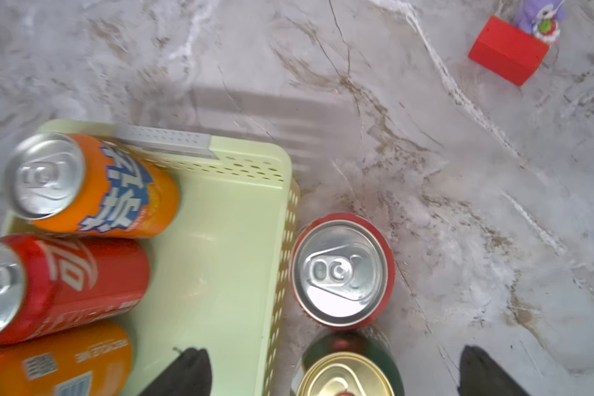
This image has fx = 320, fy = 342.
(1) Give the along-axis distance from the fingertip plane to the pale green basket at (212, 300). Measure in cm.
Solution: 15.5 cm
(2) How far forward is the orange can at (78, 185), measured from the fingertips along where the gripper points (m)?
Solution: 0.118 m
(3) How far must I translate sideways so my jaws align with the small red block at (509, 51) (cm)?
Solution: Right by 15.4 cm
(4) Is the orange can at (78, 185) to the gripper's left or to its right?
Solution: Left
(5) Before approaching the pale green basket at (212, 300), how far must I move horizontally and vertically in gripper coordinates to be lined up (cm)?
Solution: Left by 11.4 cm / down by 13.6 cm
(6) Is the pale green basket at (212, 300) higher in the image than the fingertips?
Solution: Yes
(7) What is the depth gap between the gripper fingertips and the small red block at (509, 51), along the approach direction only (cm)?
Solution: 24.7 cm
